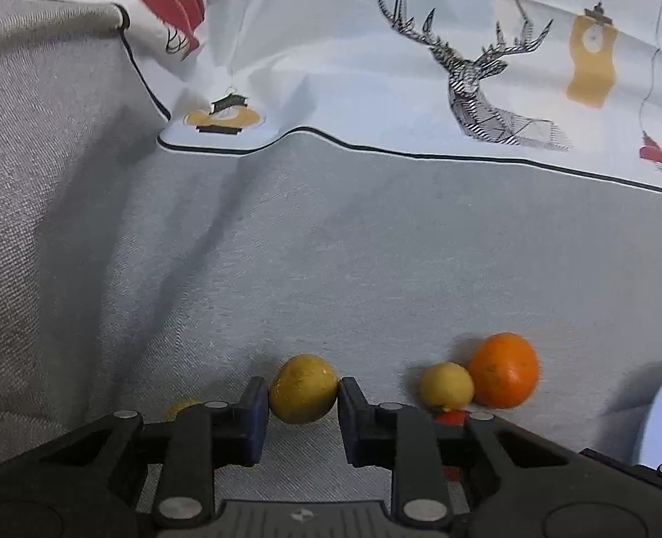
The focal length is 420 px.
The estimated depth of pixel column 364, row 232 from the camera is 26 cm.
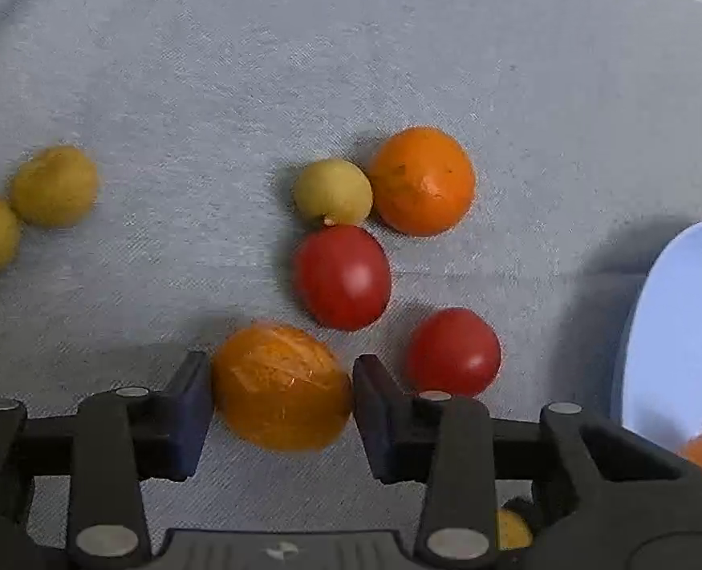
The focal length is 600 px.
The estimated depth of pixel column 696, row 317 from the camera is 25 cm.
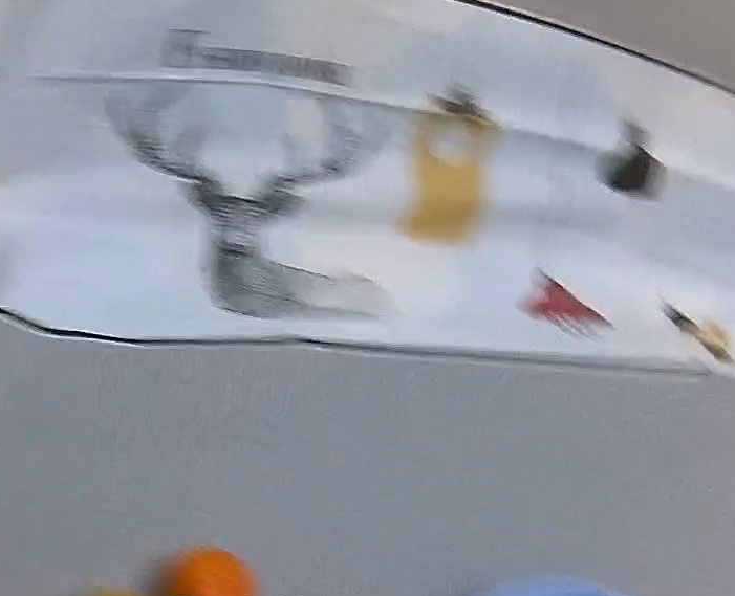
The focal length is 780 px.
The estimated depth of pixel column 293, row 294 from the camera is 57 cm.
